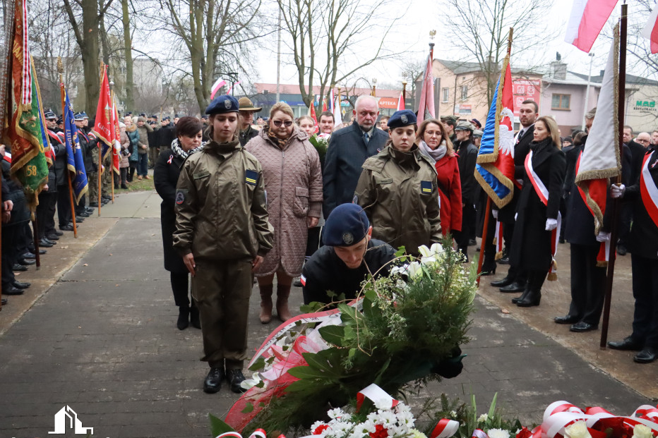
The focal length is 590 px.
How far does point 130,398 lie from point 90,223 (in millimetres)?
8443

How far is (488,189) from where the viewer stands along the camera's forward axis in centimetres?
725

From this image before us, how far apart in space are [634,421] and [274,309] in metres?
4.81

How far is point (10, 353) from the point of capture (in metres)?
4.96

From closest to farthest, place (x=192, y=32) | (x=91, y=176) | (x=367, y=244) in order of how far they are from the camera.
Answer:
(x=367, y=244)
(x=91, y=176)
(x=192, y=32)

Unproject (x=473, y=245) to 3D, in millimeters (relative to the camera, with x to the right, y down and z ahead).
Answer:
(2612, 487, 10664)

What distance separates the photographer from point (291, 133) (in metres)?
5.87

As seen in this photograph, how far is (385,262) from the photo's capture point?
306cm

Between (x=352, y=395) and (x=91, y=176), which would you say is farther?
(x=91, y=176)

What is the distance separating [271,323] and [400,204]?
2.08m

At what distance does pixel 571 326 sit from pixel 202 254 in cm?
397

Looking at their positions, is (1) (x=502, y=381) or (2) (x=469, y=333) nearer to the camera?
(1) (x=502, y=381)

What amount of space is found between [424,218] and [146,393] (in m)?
2.53

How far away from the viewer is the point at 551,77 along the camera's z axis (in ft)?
158

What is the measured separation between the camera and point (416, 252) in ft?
15.9

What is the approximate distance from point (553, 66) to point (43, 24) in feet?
145

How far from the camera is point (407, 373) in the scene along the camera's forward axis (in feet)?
6.49

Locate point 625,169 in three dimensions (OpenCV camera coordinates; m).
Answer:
(3.51, -0.59, 7.04)

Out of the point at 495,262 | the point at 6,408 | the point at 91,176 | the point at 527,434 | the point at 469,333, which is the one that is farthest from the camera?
the point at 91,176

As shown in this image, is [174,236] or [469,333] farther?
[469,333]

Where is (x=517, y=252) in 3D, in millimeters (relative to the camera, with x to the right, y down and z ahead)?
(2208, 397, 6902)

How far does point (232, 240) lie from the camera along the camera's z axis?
418cm

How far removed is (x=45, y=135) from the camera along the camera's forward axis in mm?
7035
